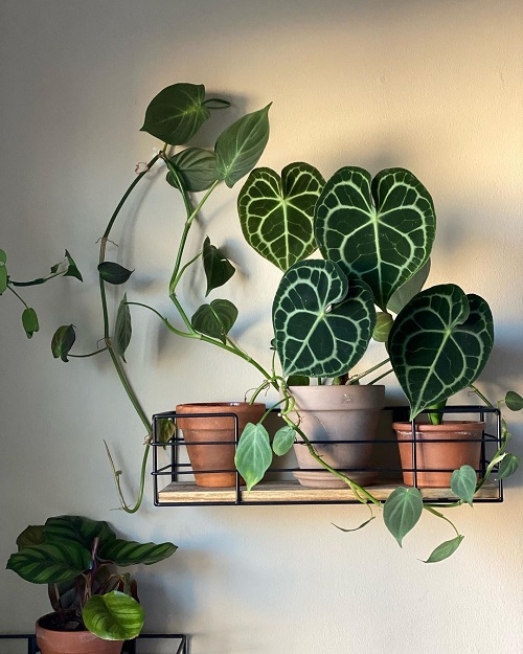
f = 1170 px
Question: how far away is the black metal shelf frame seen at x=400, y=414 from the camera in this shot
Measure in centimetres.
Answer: roughly 147.7 centimetres

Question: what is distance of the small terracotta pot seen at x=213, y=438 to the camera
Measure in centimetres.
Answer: roughly 140.7 centimetres

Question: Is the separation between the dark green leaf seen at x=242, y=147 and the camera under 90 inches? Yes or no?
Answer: yes

